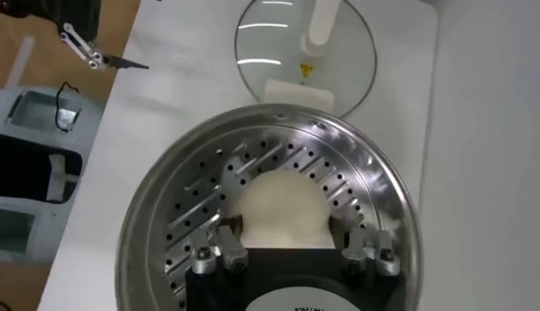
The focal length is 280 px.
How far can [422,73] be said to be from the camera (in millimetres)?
579

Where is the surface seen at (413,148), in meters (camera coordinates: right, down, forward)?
(0.274, -0.021, 0.547)

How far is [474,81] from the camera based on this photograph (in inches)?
17.83

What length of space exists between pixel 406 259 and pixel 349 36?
1.465 feet

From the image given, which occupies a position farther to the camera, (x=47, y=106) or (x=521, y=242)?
(x=47, y=106)

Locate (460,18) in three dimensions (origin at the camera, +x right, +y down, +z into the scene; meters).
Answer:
(0.354, -0.265, 0.525)

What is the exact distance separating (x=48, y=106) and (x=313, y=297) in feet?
3.92

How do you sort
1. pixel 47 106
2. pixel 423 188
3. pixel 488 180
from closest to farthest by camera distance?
pixel 488 180 < pixel 423 188 < pixel 47 106

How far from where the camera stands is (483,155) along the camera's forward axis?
1.333 feet

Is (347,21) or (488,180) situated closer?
(488,180)

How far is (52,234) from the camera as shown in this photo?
0.87m

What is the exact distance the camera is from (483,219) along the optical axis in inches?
15.08

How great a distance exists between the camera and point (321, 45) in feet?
1.63

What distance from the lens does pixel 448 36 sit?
548 millimetres

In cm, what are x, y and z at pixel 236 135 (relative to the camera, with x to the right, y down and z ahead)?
(-4.4, -2.8, 33.8)

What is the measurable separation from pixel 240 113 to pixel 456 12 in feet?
1.74

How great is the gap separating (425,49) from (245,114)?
50.9 centimetres

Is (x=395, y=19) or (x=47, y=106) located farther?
(x=47, y=106)

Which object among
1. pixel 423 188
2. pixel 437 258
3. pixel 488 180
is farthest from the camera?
pixel 423 188

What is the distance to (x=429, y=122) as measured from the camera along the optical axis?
1.814ft

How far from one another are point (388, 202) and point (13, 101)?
1.19 metres

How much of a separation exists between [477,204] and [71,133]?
3.620 ft

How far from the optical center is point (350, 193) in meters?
0.36
